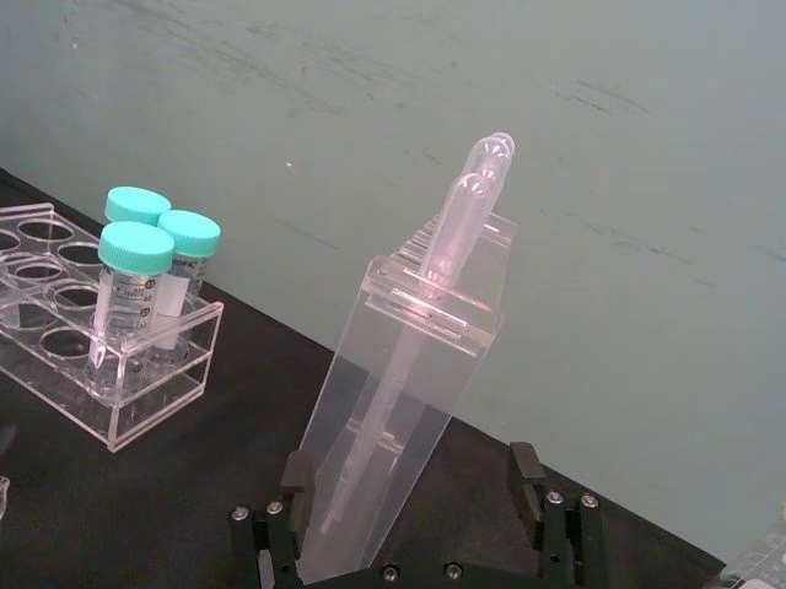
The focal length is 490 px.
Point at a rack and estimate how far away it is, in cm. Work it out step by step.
Location: (405, 405)
Edges: (329, 371), (450, 416)
Apparent size = √((450 - 329)² + (416 - 371)²) = 129 px
Real size ≈ 4.4 cm
Distance from the camera = focal length × real size / apparent size = 490 × 4.4 / 129 = 16.7 cm
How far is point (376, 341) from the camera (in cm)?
15.8
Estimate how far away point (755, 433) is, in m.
0.593
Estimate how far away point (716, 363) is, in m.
0.579
